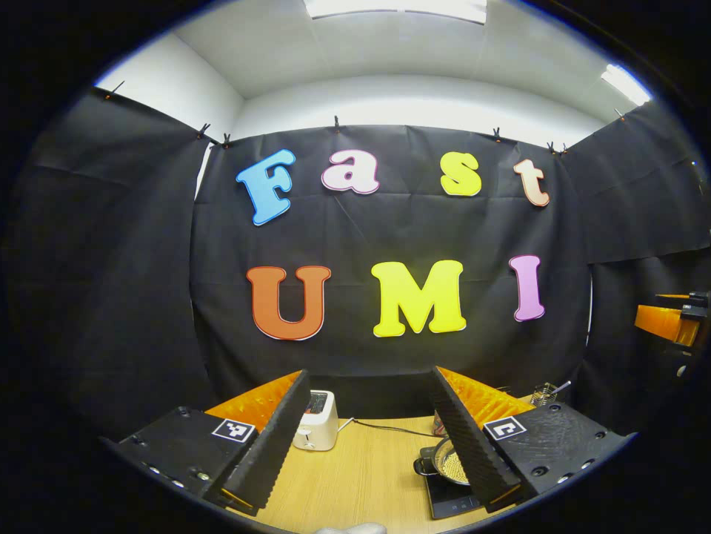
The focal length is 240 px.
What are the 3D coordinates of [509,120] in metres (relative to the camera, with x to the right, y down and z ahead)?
(0.916, -1.040, 0.956)

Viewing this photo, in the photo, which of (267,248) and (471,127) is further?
(471,127)

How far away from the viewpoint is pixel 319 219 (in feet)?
2.630

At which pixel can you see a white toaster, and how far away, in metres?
(316, 420), 0.466 metres

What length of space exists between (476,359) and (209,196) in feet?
4.058

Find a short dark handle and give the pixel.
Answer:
[419, 466]

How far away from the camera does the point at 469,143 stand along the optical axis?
33.29 inches

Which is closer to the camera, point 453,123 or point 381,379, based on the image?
point 381,379

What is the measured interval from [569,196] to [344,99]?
1.368 m

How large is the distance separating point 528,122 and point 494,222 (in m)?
1.003

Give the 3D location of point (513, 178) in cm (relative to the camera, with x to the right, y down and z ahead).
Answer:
(68.7, -45.2, 80.8)

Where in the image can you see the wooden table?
(361, 475)

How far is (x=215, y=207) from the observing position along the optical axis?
782 millimetres

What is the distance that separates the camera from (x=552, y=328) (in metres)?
0.662

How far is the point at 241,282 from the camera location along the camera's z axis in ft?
2.522

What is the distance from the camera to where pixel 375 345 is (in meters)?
0.741

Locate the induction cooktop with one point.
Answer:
[445,500]

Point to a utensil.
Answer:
[563, 386]

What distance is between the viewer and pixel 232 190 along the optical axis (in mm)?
804

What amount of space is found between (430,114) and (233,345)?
1598 mm

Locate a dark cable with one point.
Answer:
(390, 428)

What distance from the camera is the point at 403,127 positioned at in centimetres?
85.5

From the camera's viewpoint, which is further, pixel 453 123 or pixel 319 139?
pixel 453 123
